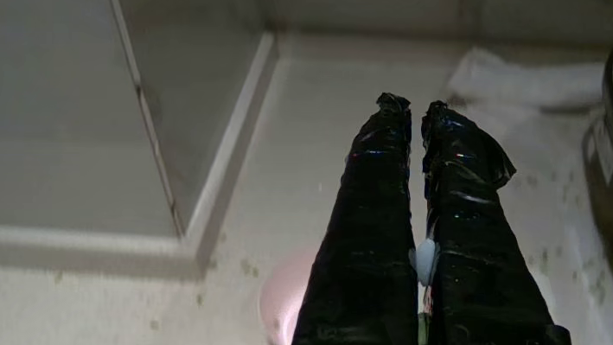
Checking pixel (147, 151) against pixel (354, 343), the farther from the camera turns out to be pixel (147, 151).
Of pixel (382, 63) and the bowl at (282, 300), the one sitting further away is pixel (382, 63).
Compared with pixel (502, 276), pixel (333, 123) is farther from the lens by 25.9 inches.
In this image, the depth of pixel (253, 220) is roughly 24.4 inches.
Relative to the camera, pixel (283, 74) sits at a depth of 32.6 inches.
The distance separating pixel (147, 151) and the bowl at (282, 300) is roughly 7.1 inches.
